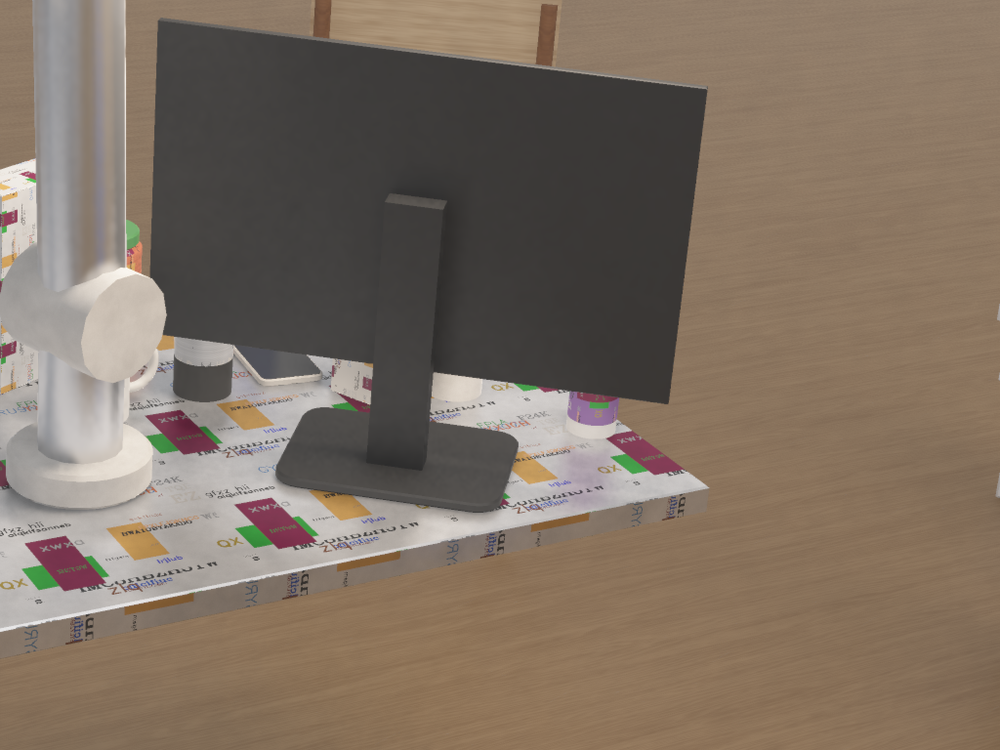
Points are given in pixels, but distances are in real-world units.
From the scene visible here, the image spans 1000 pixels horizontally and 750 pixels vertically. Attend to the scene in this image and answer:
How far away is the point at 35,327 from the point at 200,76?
280 mm

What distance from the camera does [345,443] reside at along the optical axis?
2500mm

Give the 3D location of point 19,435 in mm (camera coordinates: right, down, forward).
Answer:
(-454, 57, 2400)

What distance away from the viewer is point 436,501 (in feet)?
7.90

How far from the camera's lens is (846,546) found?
4.35 m

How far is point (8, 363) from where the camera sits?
255.2 cm

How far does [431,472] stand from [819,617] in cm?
177.6

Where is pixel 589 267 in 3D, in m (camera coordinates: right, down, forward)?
(0.084, -0.101, 2.380)

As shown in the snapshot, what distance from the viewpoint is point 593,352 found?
95.02 inches

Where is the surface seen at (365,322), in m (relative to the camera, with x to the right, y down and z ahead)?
(-0.129, -0.050, 2.435)

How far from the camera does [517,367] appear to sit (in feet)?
7.98

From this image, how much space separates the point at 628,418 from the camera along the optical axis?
15.575ft

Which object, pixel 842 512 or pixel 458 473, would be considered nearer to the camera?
pixel 458 473

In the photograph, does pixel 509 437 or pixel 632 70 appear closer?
pixel 509 437

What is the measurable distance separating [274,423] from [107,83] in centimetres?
47.0

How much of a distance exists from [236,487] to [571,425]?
14.57 inches

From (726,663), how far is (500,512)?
1605 millimetres

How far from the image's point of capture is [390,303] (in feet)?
7.86

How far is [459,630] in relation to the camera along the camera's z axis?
3.97 m

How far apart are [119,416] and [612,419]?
516mm

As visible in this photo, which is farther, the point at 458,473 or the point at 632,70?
the point at 632,70

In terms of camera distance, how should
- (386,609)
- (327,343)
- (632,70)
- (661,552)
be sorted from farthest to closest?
(632,70) > (661,552) > (386,609) > (327,343)

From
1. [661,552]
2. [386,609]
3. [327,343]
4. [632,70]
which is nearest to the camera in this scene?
[327,343]
